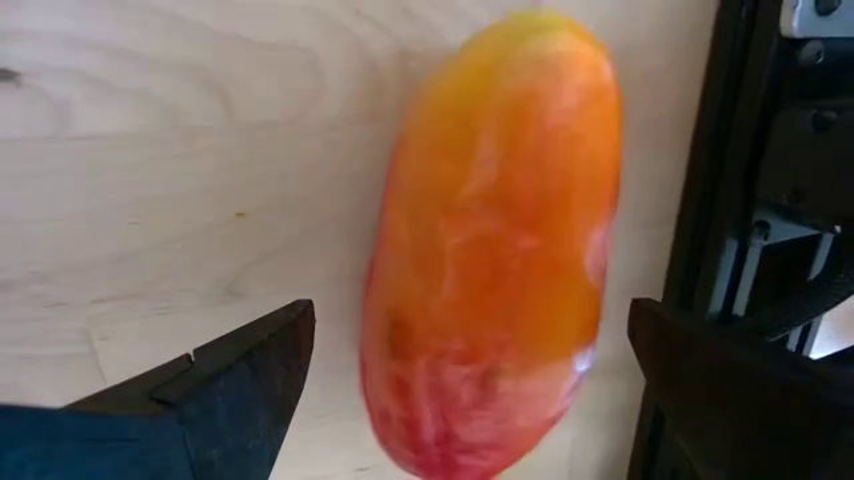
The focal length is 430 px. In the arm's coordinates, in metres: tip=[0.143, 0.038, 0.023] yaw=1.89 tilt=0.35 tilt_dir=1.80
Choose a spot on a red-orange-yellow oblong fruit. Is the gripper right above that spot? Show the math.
Red-orange-yellow oblong fruit: pixel (487, 275)
Going straight down, the gripper lands at: (470, 315)
Error right in the image ≈ 0.001 m
Error up in the image ≈ 0.015 m
Image right, in the arm's axes = (cos(yaw), sin(yaw)) = (cos(1.89), sin(1.89)) = (-0.314, 0.949)
Image up, in the arm's axes = (-sin(yaw), cos(yaw)) = (-0.949, -0.314)
Move = error right * image right + error up * image up = 0.001 * (-0.314, 0.949) + 0.015 * (-0.949, -0.314) = (-0.015, -0.004) m
Target = tip + move = (0.143, 0.038) + (-0.015, -0.004) = (0.128, 0.034) m
Length of the move = sqrt((-0.015)^2 + (-0.004)^2) = 0.016 m
Lined up (within 0.02 m)? 0.016 < 0.02, so yes
